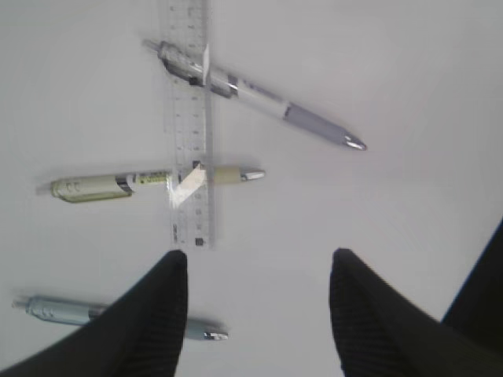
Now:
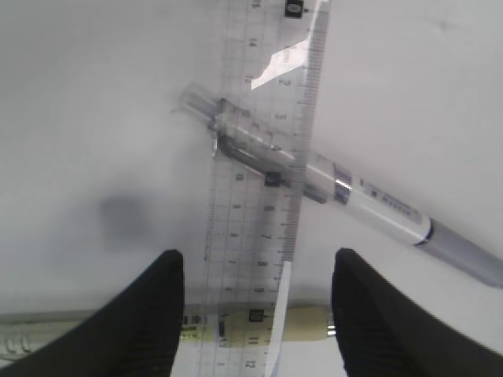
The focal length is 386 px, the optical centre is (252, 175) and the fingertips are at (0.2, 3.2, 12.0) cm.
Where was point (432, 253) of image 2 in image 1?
[294, 123]
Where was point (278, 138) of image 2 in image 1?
[192, 58]
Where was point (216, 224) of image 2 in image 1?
[168, 110]
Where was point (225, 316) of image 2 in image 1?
[180, 165]
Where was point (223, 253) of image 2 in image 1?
[174, 127]
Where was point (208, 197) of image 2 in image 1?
[162, 96]
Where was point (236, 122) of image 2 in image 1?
[170, 51]
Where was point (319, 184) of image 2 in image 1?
[221, 85]
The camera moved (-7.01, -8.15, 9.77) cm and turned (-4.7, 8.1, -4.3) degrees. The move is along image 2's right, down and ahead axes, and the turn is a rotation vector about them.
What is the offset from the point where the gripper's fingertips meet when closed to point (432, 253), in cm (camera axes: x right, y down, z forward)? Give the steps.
Same point in image 1: (294, 123)
Lens distortion: small
Without the rotation = (294, 123) rotated by (4.7, -8.1, 4.3) degrees = (244, 92)
Shift in x = 244 - 432 = -188 px
Pixels from centre = 244 - 252 = -8 px
Depth = (focal length * move right - pixels from centre * move ahead) / shift = (386 * (-7.01) - (-8) * 9.77) / (-188) = (-2705.86 - (-78.16)) / (-188) = -2627.7 / (-188) = 14.0 cm
Right of the camera = (x - centre x) * depth / focal length = (432 - 252) * 14.0 / 386 = 6.5 cm
Down from the camera = (y - centre y) * depth / focal length = (253 - 175) * 14.0 / 386 = 2.8 cm
Offset = (right, down, depth) - fingertips = (6.5, 2.8, 14.0) - (0.2, 3.2, 12.0) = (6.3, -0.4, 2.0) cm
Between the fingers? no
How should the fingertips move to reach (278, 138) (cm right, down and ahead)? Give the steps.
Same point in image 1: (192, 58)
Lens distortion: small
Without the rotation = (192, 58) rotated by (4.7, -8.1, 4.3) degrees = (143, 11)
Shift in x = 143 - 278 = -135 px
Pixels from centre = 143 - 252 = -109 px
Depth = (focal length * move right - pixels from centre * move ahead) / shift = (386 * (-7.01) - (-109) * 9.77) / (-135) = (-2705.86 - (-1064.93)) / (-135) = -1640.93 / (-135) = 12.2 cm
Right of the camera = (x - centre x) * depth / focal length = (278 - 252) * 12.2 / 386 = 0.8 cm
Down from the camera = (y - centre y) * depth / focal length = (138 - 175) * 12.2 / 386 = -1.2 cm
Offset = (right, down, depth) - fingertips = (0.8, -1.2, 12.2) - (0.2, 3.2, 12.0) = (0.6, -4.4, 0.2) cm
Between the fingers? no
